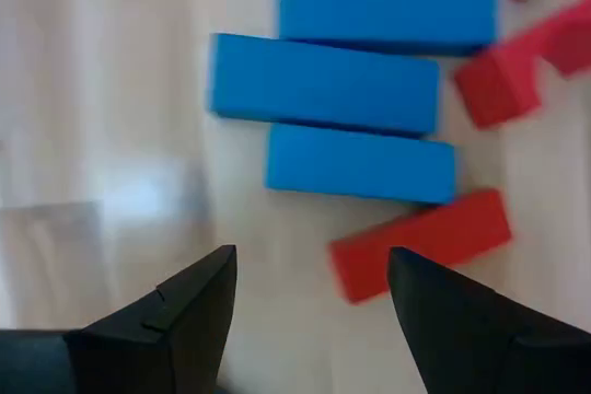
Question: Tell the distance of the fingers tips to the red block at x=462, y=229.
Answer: 7.1 cm.

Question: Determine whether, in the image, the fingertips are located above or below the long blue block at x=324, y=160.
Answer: Below.

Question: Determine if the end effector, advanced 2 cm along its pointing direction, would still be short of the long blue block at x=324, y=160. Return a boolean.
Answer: True

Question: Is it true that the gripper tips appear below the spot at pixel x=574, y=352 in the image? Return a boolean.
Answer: False.

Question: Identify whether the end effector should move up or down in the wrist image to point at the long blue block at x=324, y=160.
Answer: Up.

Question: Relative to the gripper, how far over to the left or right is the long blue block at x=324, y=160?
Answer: 0.6 cm right.

